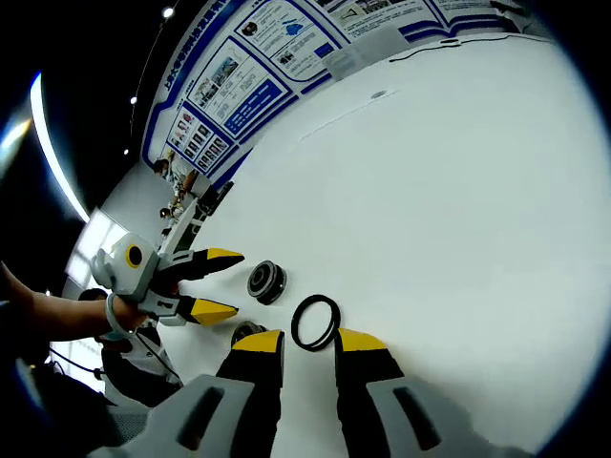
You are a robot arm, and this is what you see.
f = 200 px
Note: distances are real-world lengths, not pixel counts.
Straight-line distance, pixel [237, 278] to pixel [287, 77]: 89.2 inches.
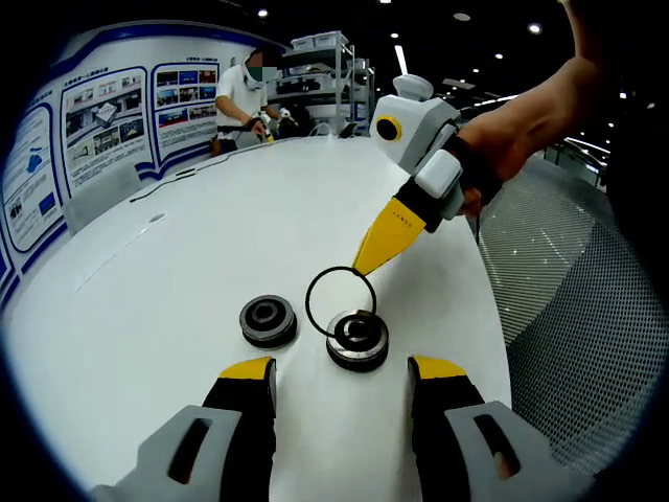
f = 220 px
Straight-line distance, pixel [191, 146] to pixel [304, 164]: 85.3 inches.
